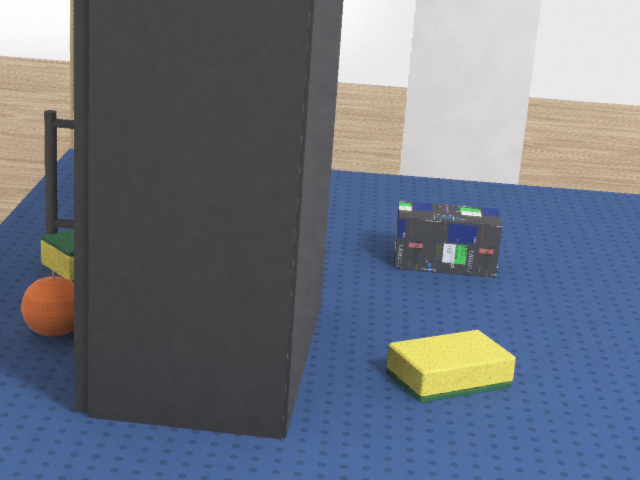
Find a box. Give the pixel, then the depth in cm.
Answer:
[447, 239], 154.9 cm

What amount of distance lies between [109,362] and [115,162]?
0.635ft

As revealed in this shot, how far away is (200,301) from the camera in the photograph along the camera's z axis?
43.21 inches

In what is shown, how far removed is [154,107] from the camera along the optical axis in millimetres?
1041

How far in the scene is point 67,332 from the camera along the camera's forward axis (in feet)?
4.268

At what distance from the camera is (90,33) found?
1.025 meters

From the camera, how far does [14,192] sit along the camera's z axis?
4047 millimetres

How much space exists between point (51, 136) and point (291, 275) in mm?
248

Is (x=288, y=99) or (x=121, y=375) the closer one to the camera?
(x=288, y=99)

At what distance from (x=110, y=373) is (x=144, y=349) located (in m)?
0.042

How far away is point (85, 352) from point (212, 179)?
21.4cm

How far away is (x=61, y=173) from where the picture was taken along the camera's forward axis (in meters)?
1.849

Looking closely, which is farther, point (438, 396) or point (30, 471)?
point (438, 396)

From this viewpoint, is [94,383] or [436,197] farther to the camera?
[436,197]

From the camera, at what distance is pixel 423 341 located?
1280mm

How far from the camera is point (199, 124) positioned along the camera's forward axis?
1.042 meters

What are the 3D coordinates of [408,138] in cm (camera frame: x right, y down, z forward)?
(24.7, -28.3, 339.6)

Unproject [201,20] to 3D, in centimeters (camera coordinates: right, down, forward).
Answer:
(-9.8, -18.2, 101.1)
